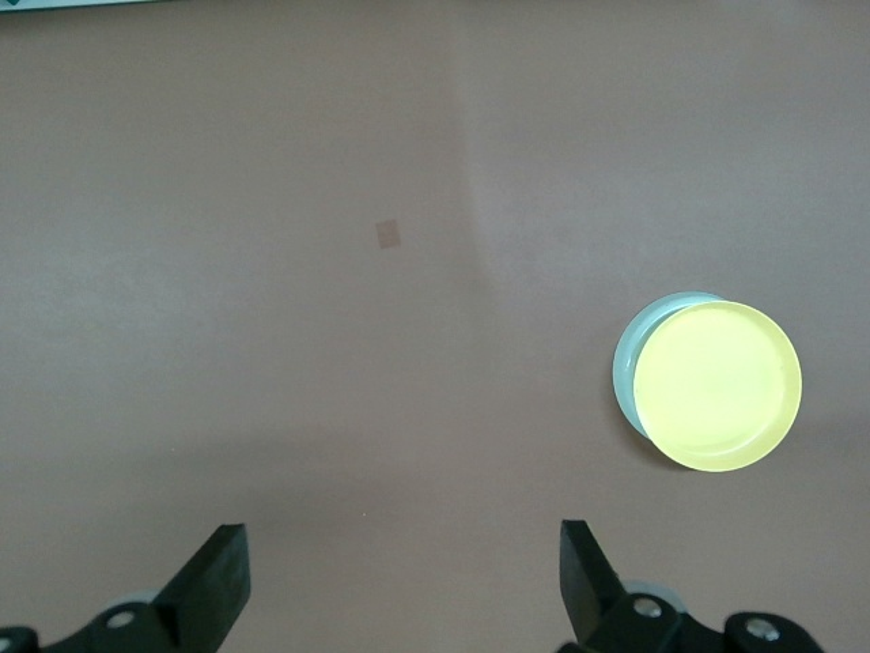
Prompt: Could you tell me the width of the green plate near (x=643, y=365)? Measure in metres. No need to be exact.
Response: Approximately 0.17 m.

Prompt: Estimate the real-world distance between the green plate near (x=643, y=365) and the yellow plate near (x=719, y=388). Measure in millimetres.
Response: Approximately 91 mm.

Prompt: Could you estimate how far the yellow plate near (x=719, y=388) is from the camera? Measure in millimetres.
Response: Approximately 565 mm.

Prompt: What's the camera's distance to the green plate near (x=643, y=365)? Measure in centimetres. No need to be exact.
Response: Approximately 55 cm.

